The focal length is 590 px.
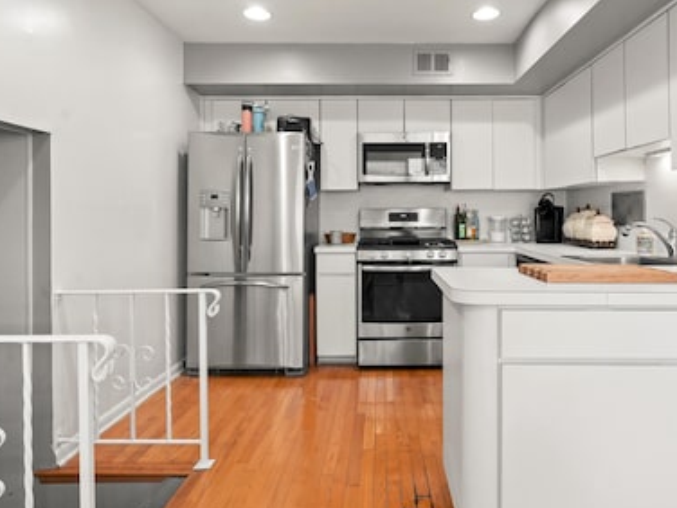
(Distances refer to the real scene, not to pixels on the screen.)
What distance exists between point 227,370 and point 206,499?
1.87 metres

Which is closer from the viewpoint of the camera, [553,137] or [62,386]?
[62,386]

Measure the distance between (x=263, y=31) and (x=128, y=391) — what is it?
247 cm

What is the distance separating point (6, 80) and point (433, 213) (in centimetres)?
338

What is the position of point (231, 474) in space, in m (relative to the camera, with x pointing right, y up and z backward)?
(-0.46, -0.96, -2.69)

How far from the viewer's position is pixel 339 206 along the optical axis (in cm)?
507

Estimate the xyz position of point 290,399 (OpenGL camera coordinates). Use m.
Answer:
(-0.29, -0.89, -3.75)

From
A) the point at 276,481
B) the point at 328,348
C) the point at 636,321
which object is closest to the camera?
the point at 636,321

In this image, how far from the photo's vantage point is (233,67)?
4314mm

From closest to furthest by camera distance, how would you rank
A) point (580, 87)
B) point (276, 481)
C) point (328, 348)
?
point (276, 481), point (580, 87), point (328, 348)

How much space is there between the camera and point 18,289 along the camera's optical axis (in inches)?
106

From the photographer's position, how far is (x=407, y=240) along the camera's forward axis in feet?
15.2

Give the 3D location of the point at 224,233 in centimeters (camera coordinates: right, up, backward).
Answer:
(-80, 15, -419)

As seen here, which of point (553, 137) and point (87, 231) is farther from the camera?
point (553, 137)

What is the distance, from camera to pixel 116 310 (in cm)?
333

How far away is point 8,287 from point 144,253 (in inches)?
42.1

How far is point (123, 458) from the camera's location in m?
2.94

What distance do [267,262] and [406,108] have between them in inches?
66.6

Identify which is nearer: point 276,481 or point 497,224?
point 276,481

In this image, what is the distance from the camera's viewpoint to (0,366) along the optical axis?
8.94 feet

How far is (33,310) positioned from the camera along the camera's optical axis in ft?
8.93

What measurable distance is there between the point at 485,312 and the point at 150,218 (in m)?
2.63

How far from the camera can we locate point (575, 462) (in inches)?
69.9
